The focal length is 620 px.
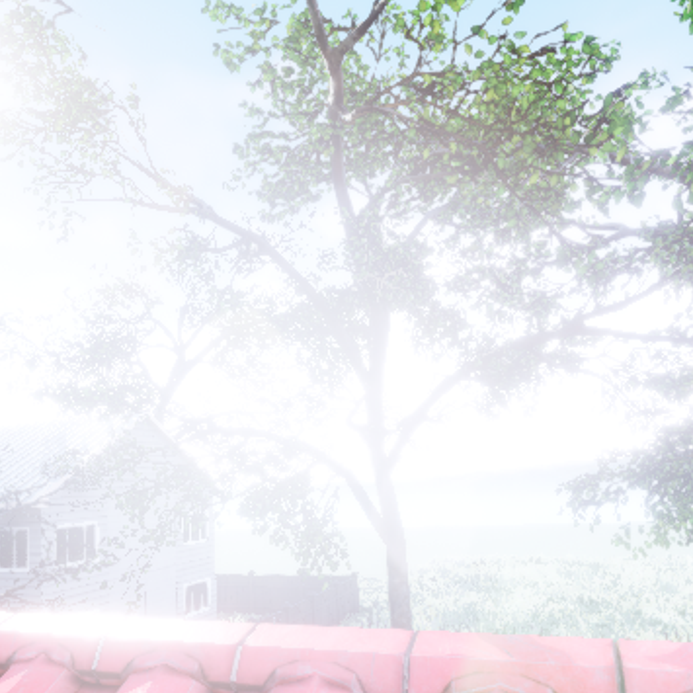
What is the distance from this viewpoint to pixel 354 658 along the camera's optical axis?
1796mm

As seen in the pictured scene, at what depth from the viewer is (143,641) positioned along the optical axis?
2.06 meters

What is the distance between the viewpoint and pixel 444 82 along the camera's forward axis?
29.1 ft

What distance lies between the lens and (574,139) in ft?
32.4

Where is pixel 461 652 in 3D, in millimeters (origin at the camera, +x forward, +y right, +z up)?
(1730, 331, -897)

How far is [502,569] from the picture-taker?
3847 cm

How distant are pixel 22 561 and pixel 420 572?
27059 mm

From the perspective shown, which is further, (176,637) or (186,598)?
(186,598)

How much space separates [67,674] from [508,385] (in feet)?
47.9

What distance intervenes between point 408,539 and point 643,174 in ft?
218

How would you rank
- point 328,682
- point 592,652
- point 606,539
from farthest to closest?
point 606,539 → point 328,682 → point 592,652

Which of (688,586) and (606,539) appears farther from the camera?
(606,539)

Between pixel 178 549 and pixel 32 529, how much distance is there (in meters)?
7.37

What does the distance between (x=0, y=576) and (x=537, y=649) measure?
2179cm

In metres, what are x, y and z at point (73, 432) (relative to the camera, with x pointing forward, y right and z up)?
(23.62, -10.69, -3.47)

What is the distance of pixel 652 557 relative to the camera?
139 feet

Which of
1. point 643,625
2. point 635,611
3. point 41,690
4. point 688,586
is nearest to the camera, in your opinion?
point 41,690

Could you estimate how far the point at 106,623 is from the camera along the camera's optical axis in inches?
87.5

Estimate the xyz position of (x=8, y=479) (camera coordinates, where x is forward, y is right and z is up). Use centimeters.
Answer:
(2023, -1147, -458)

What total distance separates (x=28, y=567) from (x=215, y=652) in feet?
65.9

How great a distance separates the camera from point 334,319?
1483 cm

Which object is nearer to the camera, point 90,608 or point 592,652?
point 592,652

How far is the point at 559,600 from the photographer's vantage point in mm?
29243
